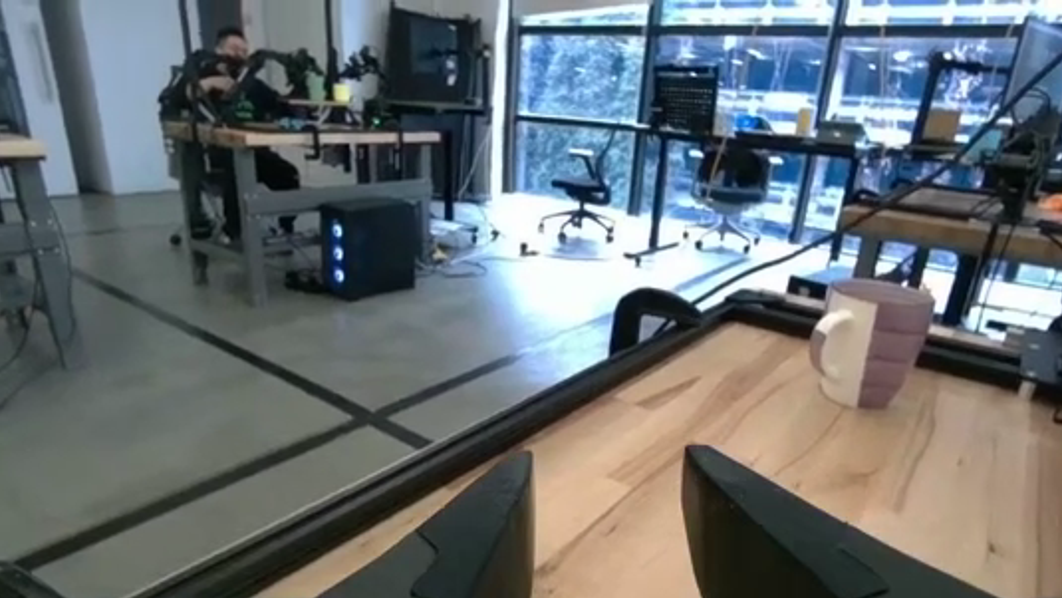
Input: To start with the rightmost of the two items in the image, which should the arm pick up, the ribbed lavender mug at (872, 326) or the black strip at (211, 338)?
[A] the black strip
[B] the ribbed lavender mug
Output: [B] the ribbed lavender mug
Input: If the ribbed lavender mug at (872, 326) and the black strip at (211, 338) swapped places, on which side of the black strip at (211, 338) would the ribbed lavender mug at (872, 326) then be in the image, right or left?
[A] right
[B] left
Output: [B] left
